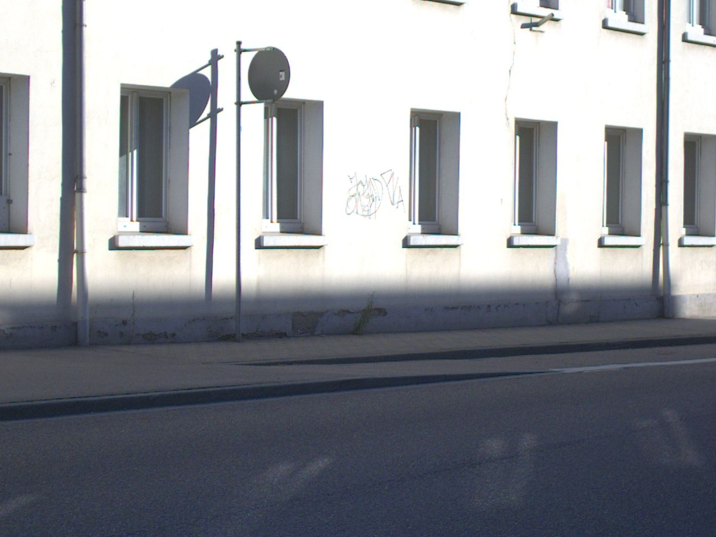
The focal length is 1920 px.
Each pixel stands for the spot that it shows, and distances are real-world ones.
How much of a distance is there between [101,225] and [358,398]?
4463mm

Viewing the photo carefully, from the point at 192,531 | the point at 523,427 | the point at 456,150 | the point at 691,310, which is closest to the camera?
the point at 192,531

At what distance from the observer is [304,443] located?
42.2 ft

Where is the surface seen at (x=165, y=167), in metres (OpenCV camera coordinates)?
(-2.08, -1.08, 20.75)

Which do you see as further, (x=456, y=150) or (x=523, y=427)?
(x=456, y=150)

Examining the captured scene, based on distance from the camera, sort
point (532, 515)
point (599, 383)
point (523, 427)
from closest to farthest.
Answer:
1. point (532, 515)
2. point (523, 427)
3. point (599, 383)

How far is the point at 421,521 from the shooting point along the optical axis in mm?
9918

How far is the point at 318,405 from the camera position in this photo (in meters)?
15.2

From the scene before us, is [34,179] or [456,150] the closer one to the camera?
[34,179]

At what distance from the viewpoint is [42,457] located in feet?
38.6

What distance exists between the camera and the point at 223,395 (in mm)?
15035

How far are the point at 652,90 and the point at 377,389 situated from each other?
12.1m

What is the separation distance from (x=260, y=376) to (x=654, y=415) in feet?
11.3

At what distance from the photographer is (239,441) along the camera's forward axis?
12886 millimetres

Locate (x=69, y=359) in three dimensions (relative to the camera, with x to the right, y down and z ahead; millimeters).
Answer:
(-2658, 837, 17726)

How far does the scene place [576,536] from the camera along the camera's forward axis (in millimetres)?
9644

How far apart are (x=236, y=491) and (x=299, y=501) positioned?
482 millimetres

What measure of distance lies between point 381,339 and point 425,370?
338 cm

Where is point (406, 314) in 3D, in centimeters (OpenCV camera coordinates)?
(58, 55, 2304)

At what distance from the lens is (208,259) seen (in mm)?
20491

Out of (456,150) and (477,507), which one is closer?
(477,507)

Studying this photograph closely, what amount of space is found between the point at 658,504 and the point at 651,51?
1723 centimetres

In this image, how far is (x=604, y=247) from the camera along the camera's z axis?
26449 millimetres
